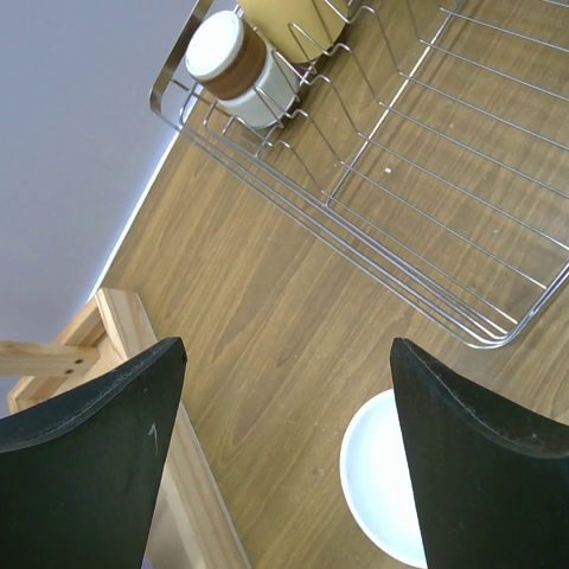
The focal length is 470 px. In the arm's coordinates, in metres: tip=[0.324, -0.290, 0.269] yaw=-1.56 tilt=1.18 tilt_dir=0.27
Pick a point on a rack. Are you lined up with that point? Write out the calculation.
Rack: at (467, 142)
Going straight down, the gripper lands at: (472, 378)
Gap right in the picture ≈ 0.014 m
Gap up in the picture ≈ 0.193 m
Picture right, in the arm's axes = (cos(yaw), sin(yaw)) = (cos(-1.56), sin(-1.56)) = (0.011, -1.000)
Picture up, in the arm's axes = (-sin(yaw), cos(yaw)) = (1.000, 0.011)
Move = gap right × picture right + gap up × picture up = 0.014 × (0.011, -1.000) + 0.193 × (1.000, 0.011) = (0.193, -0.012) m
Goal = tip + move = (0.324, -0.290) + (0.193, -0.012) = (0.517, -0.302) m
Distance to move = √(0.193² + (-0.012)²) = 0.193 m
Lined up (within 0.02 m)? 0.193 ≥ 0.02, so no
